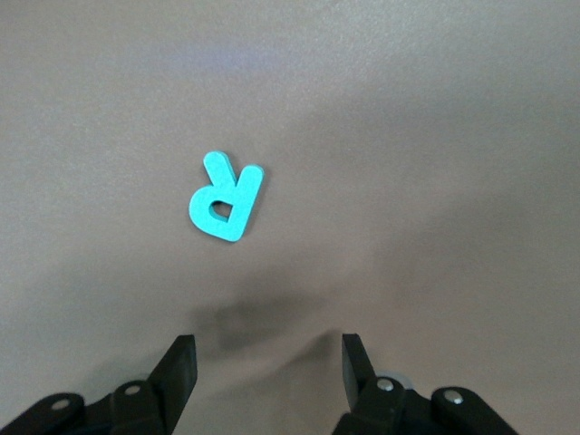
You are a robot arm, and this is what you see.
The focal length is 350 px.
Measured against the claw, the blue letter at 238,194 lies left.
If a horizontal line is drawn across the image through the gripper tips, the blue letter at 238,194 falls above it.
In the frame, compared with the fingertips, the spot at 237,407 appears lower.
